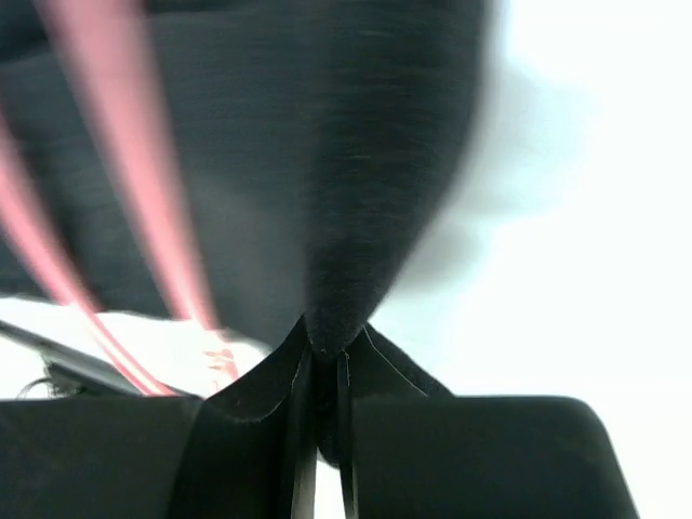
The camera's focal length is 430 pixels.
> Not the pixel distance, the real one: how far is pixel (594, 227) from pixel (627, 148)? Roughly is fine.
About 3 centimeters.
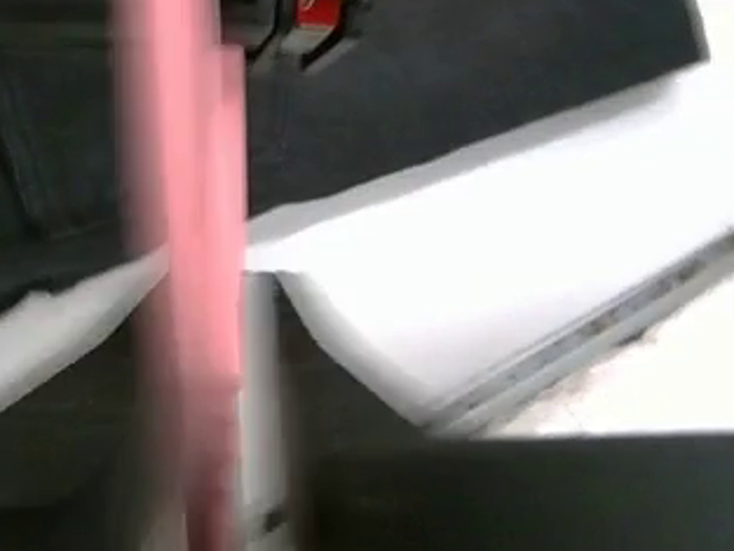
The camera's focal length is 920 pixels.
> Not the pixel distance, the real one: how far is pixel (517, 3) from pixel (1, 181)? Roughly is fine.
About 26 centimeters.
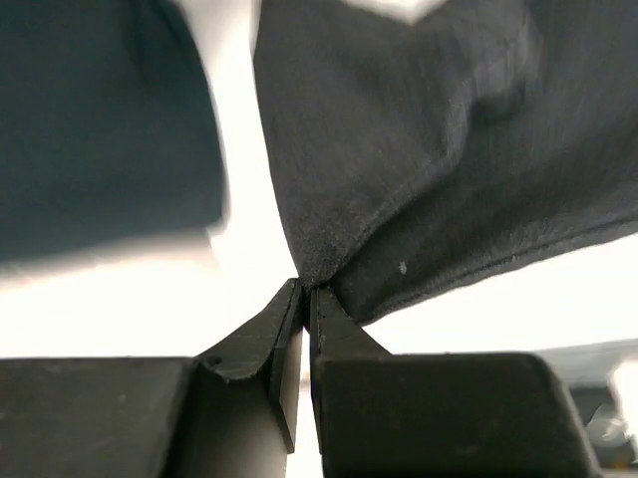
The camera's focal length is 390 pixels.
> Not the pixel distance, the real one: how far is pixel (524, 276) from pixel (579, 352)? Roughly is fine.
About 8 centimeters.
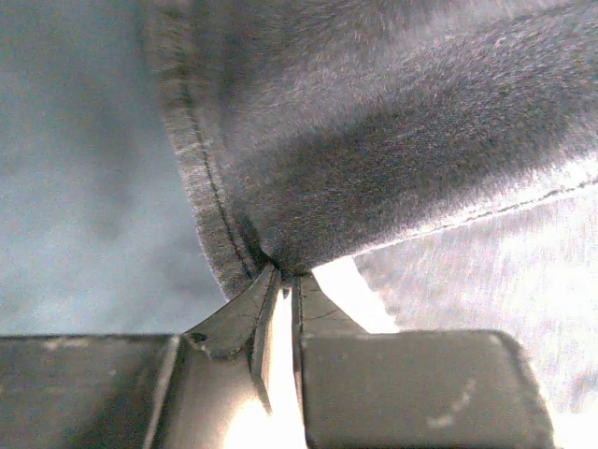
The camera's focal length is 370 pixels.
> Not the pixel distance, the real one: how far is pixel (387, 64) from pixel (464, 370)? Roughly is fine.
About 13 centimeters.
